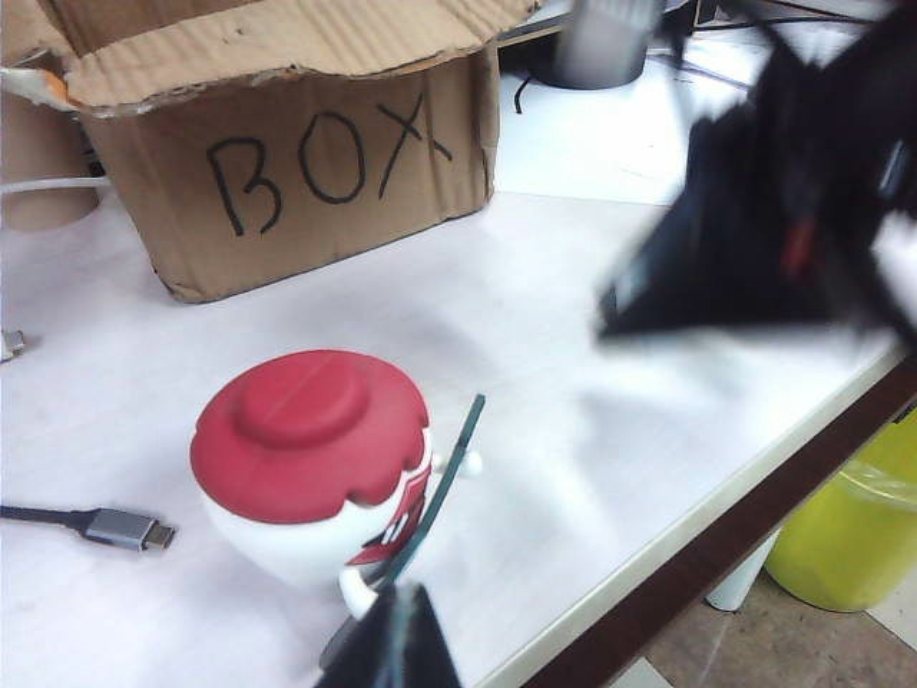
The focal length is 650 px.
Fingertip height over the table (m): 0.11
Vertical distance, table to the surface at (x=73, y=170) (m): 0.03
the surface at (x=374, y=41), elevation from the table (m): 0.12
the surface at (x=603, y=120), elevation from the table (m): 0.00
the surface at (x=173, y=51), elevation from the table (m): 0.13
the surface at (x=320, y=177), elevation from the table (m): 0.05
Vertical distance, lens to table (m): 0.20
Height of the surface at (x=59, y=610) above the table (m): 0.00
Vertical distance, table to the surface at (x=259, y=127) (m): 0.08
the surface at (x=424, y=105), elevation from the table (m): 0.07
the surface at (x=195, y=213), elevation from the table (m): 0.05
